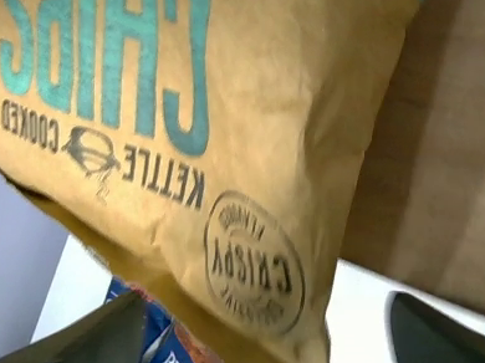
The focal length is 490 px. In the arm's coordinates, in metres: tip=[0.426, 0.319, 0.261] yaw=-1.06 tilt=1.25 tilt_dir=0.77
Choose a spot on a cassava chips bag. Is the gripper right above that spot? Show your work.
Cassava chips bag: pixel (178, 92)
Spot straight below the gripper: (264, 303)
Gap right in the image: about -0.007 m
Gap up in the image: about 0.060 m
Image right, in the arm's axes = (cos(yaw), sin(yaw)) = (cos(-1.06), sin(-1.06)) = (0.489, -0.872)
Image up, in the arm's axes = (-sin(yaw), cos(yaw)) = (0.872, 0.489)
Move = gap right * image right + gap up * image up = -0.007 * (0.489, -0.872) + 0.060 * (0.872, 0.489) = (0.049, 0.035) m
Target = tip + move = (0.426, 0.319) + (0.049, 0.035) = (0.475, 0.354) m
Distance to move = sqrt(0.049^2 + 0.035^2) = 0.060 m
Lined up (within 0.02 m)? 0.060 >= 0.02, so no
